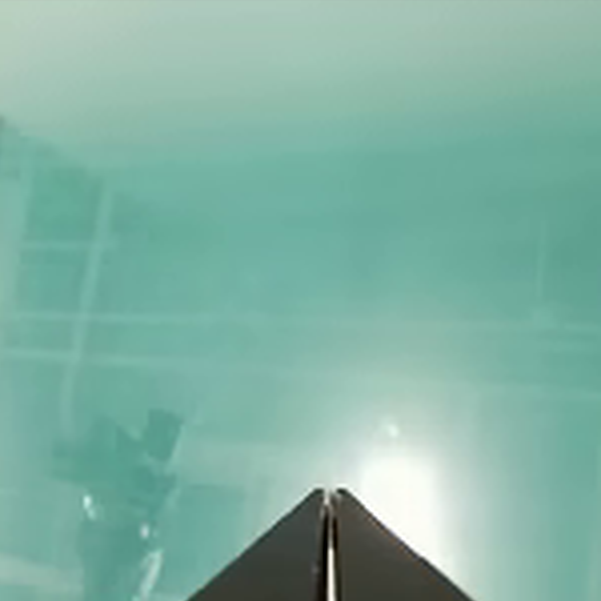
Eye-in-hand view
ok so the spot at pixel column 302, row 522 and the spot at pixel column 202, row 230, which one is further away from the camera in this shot spot at pixel column 202, row 230
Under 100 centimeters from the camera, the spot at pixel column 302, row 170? Yes.
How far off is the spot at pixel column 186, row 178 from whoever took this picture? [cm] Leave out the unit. 50.5
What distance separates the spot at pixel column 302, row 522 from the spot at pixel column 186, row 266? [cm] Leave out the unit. 35.2
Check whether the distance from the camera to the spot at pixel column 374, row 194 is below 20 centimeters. No.
